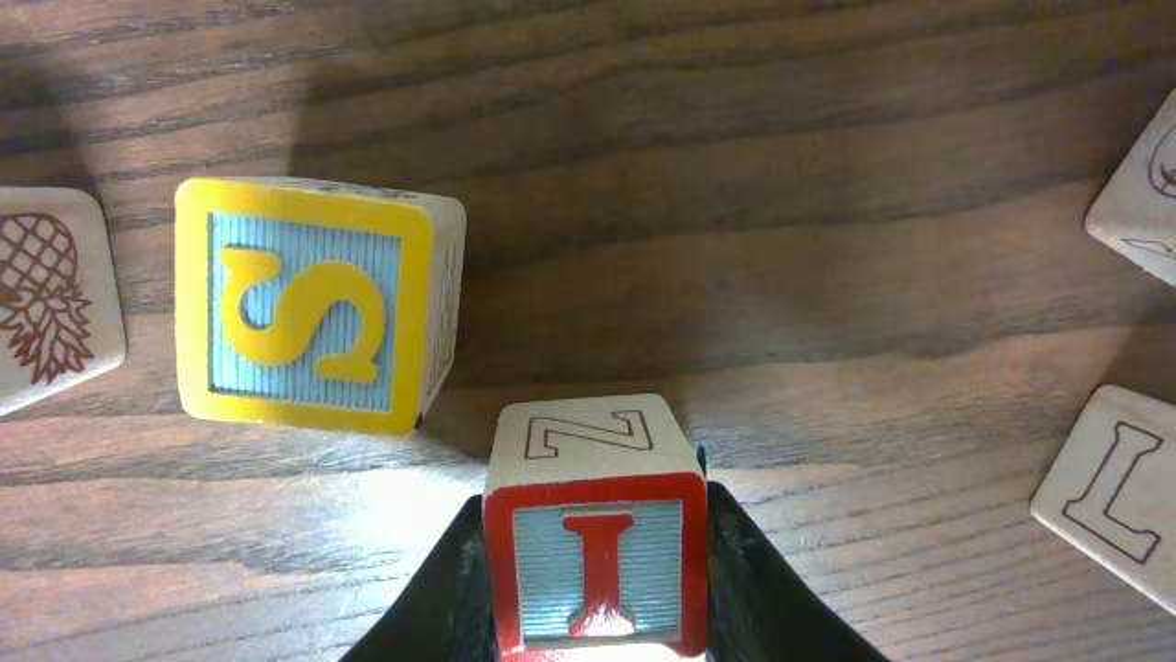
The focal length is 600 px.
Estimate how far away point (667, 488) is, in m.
0.080
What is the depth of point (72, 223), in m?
0.090
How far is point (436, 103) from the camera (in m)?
0.096
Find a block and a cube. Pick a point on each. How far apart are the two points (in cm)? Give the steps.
Block: at (320, 260), depth ≈ 7.1 cm
Cube: at (63, 333), depth ≈ 8.8 cm
Offset in the image plane ≈ 4.7 cm
Depth offset = 8.8 − 7.1 = 1.7 cm
Distance = √(offset in the image plane² + depth offset²) = √(4.7² + 1.7²) = 5.0 cm
